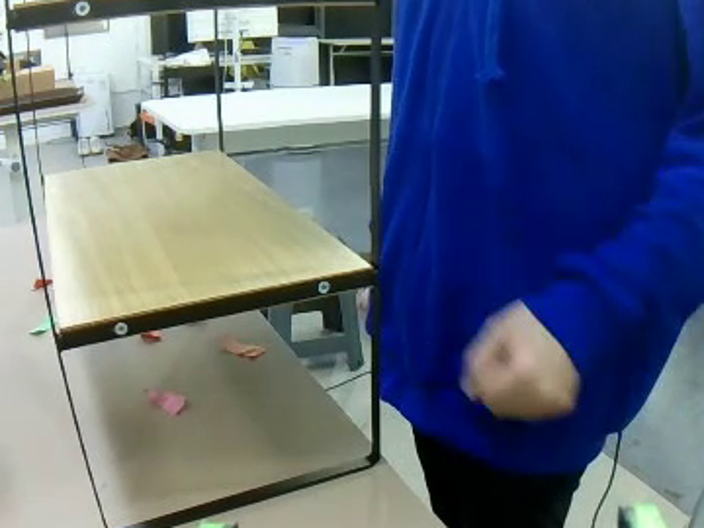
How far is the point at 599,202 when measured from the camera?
0.539m

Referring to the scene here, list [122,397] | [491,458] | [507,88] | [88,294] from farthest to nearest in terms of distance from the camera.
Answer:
[491,458], [122,397], [507,88], [88,294]

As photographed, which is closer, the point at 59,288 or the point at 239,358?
the point at 59,288

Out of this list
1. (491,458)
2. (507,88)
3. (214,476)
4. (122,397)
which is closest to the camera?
(214,476)

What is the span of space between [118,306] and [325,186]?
11.578 ft

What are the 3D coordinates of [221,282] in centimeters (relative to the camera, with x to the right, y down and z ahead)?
(-8.2, 1.1, 44.0)

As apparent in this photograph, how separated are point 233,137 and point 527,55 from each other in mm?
1419

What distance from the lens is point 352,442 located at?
545mm

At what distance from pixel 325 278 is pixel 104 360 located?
33.1cm

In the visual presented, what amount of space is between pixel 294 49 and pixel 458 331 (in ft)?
17.807

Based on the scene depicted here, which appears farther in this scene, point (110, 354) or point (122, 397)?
point (110, 354)

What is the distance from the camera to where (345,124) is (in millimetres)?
2002

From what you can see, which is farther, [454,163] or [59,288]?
[454,163]

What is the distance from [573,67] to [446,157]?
0.151 metres

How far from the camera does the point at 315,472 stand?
50.7 cm

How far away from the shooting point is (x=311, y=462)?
522mm

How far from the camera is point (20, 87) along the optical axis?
7.573ft

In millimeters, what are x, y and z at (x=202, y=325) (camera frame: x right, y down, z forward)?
(-160, 64, 739)

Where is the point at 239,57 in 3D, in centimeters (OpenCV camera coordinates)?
(-89.7, -163.7, 537.8)

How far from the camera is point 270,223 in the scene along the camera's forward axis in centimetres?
53.8

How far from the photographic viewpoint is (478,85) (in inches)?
22.46

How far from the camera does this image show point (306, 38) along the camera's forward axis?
5.772 meters

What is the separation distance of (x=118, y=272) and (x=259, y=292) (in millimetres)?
106
